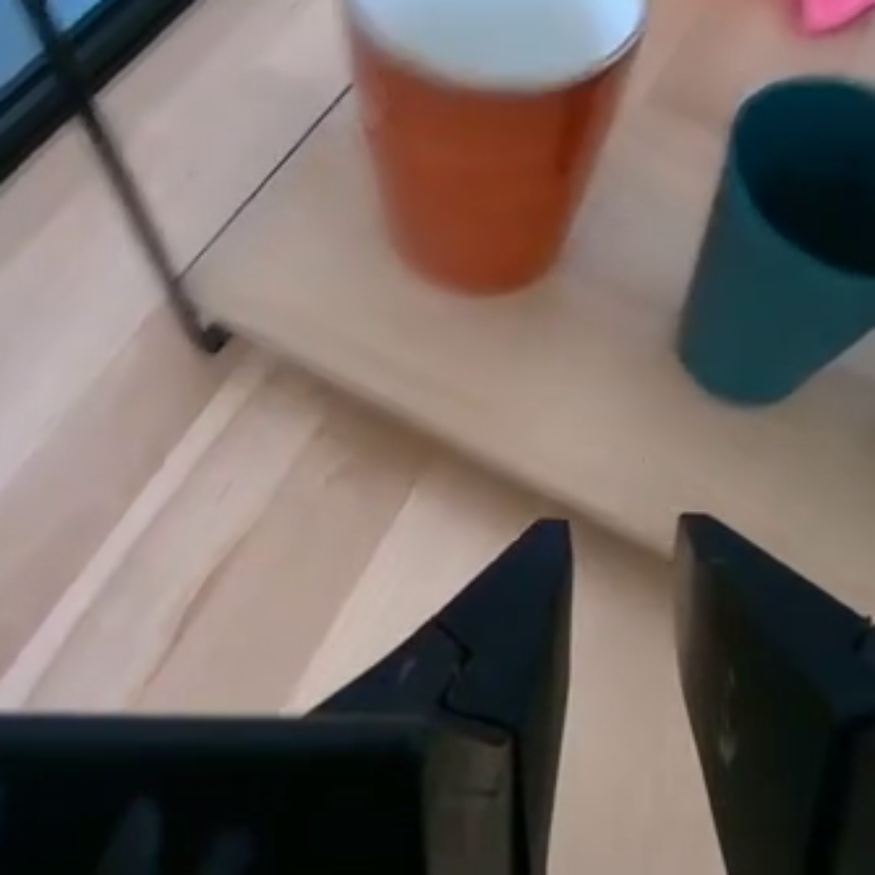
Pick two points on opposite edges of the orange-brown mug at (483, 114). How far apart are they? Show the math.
True span ≈ 8.0 cm
Opposite edges: (361, 114), (612, 114)
Apparent span = 612 - 361 = 251 px
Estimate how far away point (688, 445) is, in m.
0.329
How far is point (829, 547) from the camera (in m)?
0.320
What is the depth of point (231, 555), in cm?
32.8
